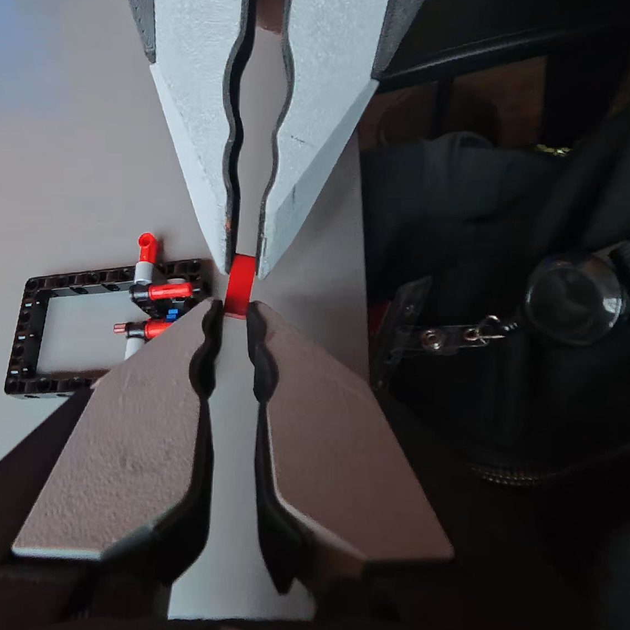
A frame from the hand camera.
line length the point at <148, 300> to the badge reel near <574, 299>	0.140 m
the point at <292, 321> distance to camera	0.180 m
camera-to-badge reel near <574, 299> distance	0.148 m
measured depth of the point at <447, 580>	0.063 m
